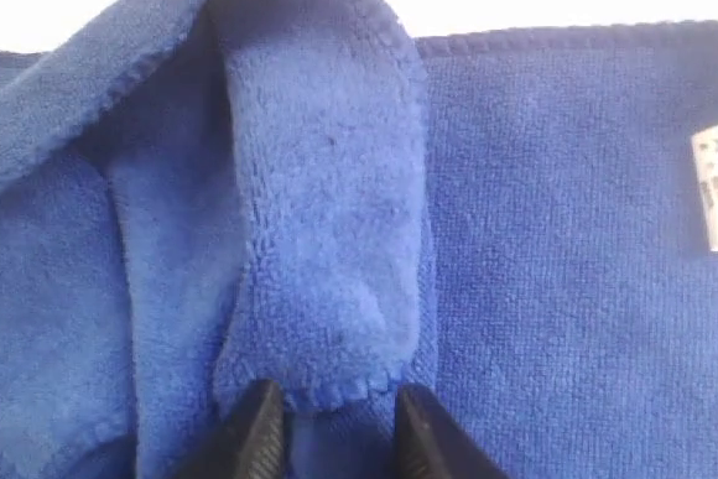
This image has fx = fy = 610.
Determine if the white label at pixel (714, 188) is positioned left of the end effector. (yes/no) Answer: no
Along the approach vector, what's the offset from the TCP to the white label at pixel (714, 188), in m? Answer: 0.027
